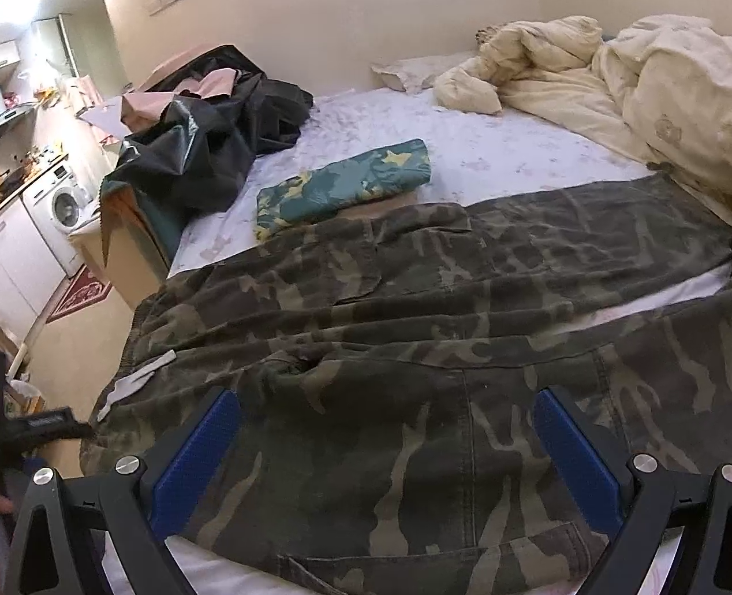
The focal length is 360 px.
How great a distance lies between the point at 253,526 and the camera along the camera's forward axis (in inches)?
8.82

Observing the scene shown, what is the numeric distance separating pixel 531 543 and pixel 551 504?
0.113 feet

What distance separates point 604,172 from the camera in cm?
51.6

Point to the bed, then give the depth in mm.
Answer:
(488, 147), 661 mm

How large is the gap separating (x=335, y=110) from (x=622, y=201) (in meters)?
1.141

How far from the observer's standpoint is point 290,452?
0.277 meters

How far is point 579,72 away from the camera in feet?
2.273

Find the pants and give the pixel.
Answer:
(459, 320)

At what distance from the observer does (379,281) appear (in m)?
0.441

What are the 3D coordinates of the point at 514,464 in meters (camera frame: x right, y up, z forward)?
(0.105, -0.121, 0.219)

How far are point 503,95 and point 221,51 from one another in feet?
3.785

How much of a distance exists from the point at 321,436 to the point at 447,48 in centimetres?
169.4

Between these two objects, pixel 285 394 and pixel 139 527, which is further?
pixel 285 394

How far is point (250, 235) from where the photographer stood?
0.605 metres

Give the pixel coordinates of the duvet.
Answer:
(719, 100)

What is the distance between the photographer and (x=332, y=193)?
545 mm

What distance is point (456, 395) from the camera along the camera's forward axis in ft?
0.885

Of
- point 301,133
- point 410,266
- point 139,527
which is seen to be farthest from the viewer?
point 301,133

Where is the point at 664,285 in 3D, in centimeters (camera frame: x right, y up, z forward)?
(33.6, 1.2, 29.7)

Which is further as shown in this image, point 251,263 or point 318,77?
point 318,77
